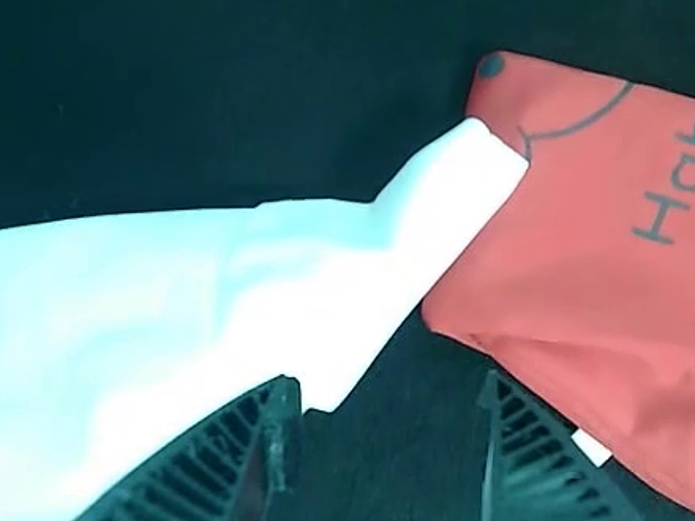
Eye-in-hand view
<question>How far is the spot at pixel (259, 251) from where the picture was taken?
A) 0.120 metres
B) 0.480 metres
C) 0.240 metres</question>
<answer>C) 0.240 metres</answer>
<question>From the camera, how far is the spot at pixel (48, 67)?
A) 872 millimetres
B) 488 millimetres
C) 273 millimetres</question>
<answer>C) 273 millimetres</answer>
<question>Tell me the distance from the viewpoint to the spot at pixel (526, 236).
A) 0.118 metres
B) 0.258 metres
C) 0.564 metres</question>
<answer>B) 0.258 metres</answer>
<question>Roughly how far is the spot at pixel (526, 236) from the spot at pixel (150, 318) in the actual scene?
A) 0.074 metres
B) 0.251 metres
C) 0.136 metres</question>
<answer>C) 0.136 metres</answer>
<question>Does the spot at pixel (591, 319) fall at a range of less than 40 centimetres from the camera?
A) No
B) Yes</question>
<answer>B) Yes</answer>
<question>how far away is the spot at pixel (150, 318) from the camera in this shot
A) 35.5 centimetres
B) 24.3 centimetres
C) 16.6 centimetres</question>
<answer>B) 24.3 centimetres</answer>
